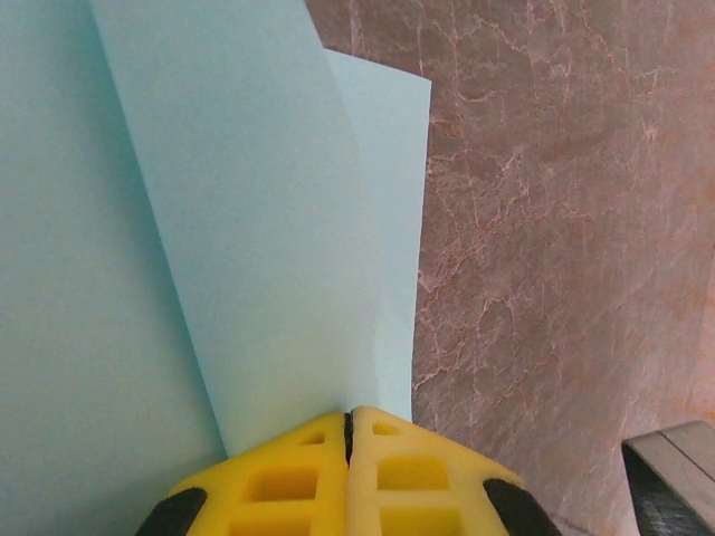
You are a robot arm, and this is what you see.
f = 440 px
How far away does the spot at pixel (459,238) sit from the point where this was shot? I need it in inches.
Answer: 4.7 inches
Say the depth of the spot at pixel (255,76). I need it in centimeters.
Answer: 6.9 centimeters
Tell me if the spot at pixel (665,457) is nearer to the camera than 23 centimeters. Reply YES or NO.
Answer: YES
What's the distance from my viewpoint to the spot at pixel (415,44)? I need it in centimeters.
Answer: 9.7 centimeters
